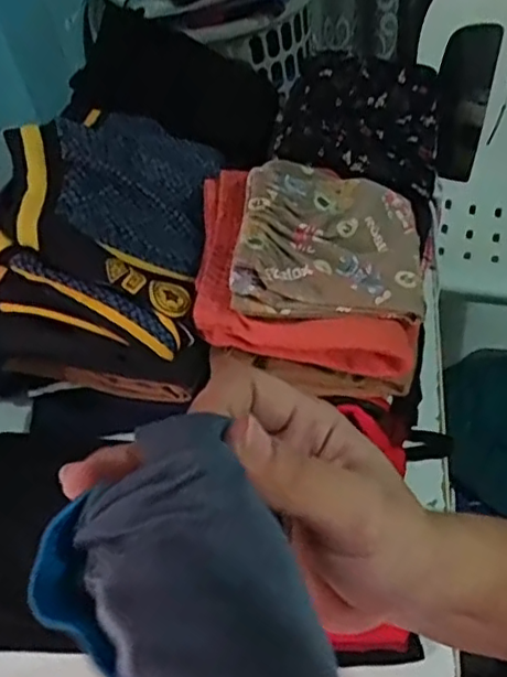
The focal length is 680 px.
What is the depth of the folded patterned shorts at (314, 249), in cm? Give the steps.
Opposite edges: (229, 274), (424, 274)
True size ≈ 18.0 cm
Size in the image = 424 - 229 = 195 px
Distance from the camera = focal length * true size / size in the image = 680 * 18.0 / 195 = 62.8 cm
